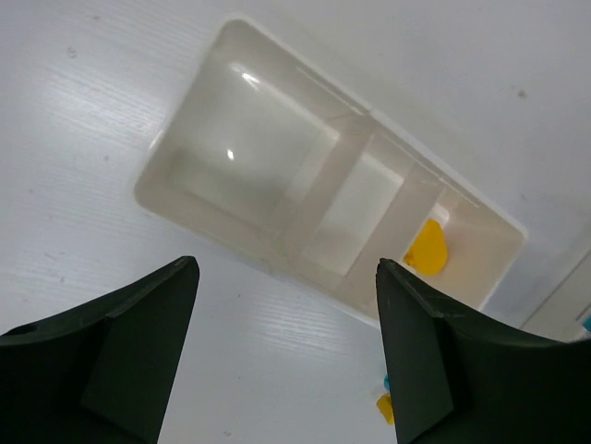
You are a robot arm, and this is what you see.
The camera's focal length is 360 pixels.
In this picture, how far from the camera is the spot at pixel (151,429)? Around 10.7 cm.
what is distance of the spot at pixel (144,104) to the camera Around 30.1 cm.
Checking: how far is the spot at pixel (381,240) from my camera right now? Around 36.5 cm.
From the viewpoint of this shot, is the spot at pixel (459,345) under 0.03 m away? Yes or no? No.
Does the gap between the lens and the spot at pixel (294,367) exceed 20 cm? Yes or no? Yes.
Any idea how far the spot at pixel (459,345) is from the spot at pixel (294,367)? Around 37.0 cm.
